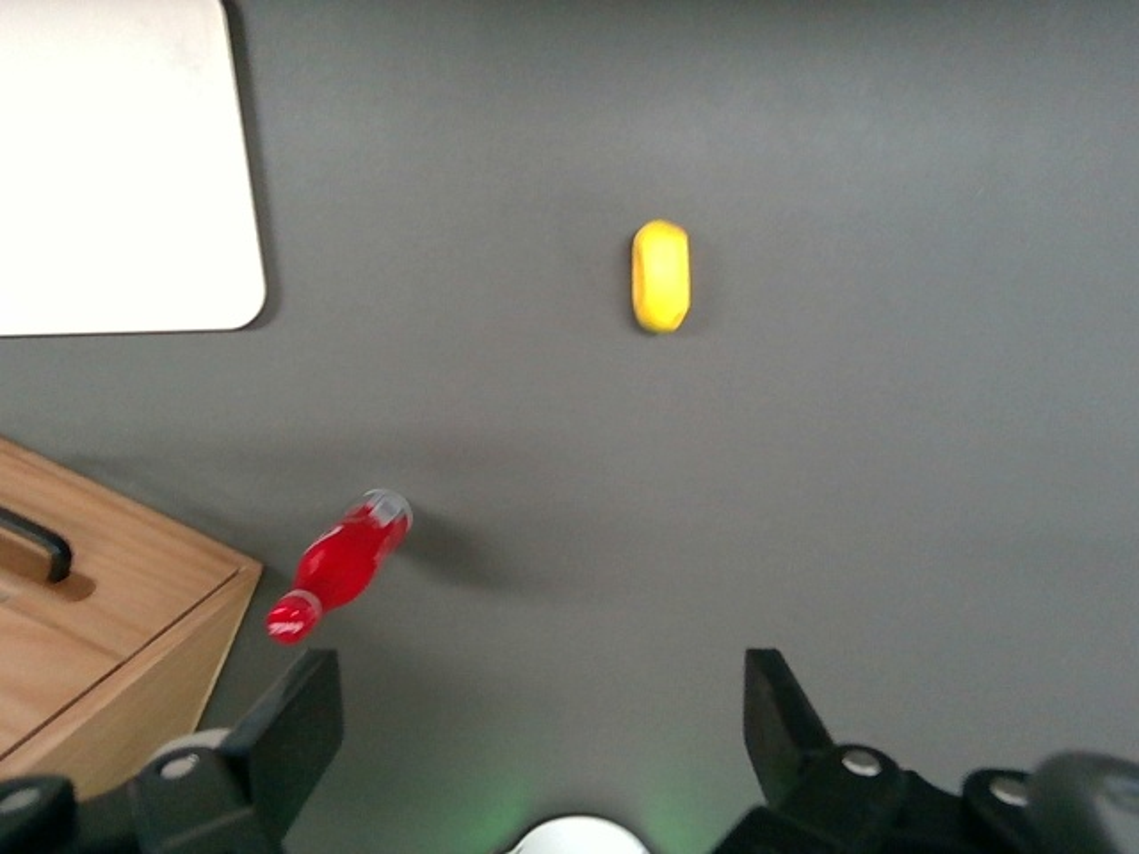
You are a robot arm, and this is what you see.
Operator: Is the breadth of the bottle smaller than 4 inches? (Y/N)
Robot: Y
